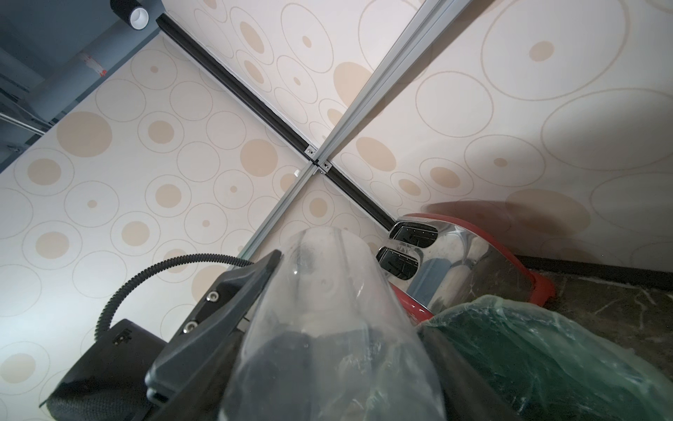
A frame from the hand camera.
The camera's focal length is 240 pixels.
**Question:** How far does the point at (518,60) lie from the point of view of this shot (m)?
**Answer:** The depth is 0.240 m.

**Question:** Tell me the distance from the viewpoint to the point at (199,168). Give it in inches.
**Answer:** Its depth is about 24.7 in.

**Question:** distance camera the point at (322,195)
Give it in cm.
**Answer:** 73.7 cm or so.

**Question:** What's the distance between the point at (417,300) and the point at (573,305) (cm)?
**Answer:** About 23.2 cm apart.

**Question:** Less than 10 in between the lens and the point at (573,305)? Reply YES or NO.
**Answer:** NO.

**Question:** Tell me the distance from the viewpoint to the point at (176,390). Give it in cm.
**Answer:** 12.4 cm.

